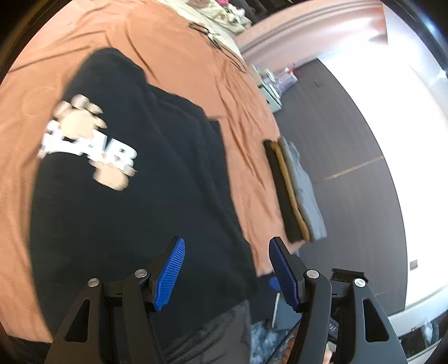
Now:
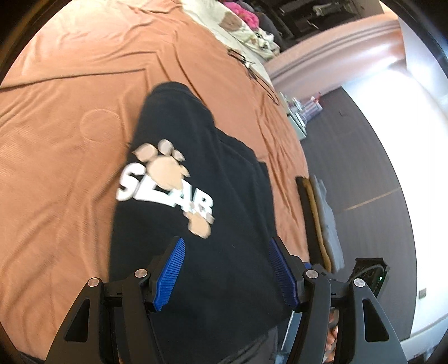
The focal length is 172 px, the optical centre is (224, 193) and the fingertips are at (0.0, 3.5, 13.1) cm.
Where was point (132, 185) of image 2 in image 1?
[47, 142]
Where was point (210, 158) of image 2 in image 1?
[138, 113]
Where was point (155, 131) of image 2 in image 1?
[75, 91]
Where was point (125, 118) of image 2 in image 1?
[59, 89]
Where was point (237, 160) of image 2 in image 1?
[176, 116]
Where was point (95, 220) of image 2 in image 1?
[22, 182]
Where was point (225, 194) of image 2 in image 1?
[156, 147]
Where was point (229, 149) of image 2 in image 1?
[166, 104]
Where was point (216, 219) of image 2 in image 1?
[139, 171]
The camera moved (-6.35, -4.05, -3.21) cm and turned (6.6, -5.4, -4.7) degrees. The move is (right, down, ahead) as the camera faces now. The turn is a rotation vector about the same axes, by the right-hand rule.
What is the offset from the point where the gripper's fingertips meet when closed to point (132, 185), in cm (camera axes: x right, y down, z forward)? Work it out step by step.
Match in image 1: (47, 142)
Lens distortion: too large to triangulate
Depth: about 14.0 cm
Right of the camera: about -8.3 cm
Down from the camera: about -0.7 cm
From the fingertips = (right, down, depth) - fingertips = (-8.3, -0.7, 14.0) - (0.0, 3.5, 13.1) = (-8.3, -4.2, 0.9) cm
Would the fingertips close on that exact spot? no
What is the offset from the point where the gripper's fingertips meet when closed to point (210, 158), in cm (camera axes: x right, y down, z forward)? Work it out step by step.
Match in image 1: (138, 113)
Lens distortion: too large to triangulate
Depth: about 23.2 cm
Right of the camera = (x - centre x) * depth / focal length = (210 - 224) * 23.2 / 172 = -1.9 cm
Down from the camera = (y - centre y) * depth / focal length = (158 - 193) * 23.2 / 172 = -4.7 cm
From the fingertips = (right, down, depth) - fingertips = (-1.9, -4.7, 23.2) - (0.0, 3.5, 13.1) = (-1.9, -8.2, 10.1) cm
Would the fingertips close on that exact spot? no
